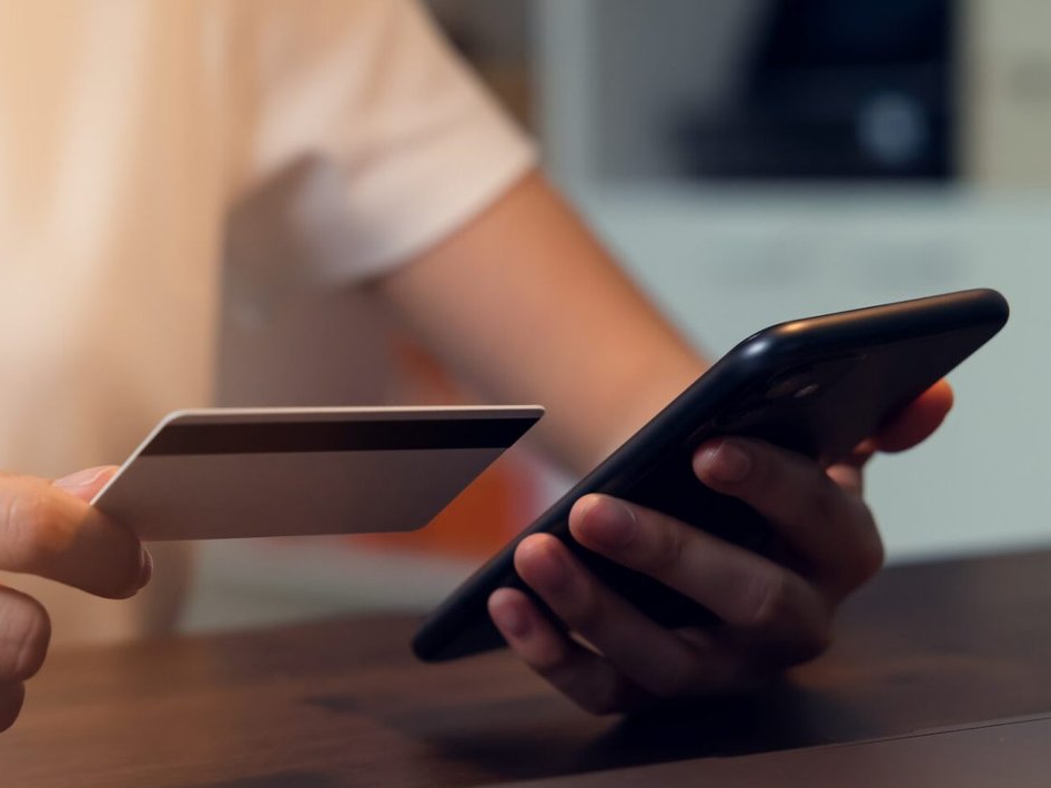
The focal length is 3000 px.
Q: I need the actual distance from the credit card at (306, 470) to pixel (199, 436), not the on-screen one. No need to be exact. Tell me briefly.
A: approx 4 cm
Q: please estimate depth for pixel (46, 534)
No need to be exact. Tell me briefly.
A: Close to 62 cm.
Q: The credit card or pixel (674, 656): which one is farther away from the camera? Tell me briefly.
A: Farther: pixel (674, 656)
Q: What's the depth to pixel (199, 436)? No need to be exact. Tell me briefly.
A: That's 60 cm.
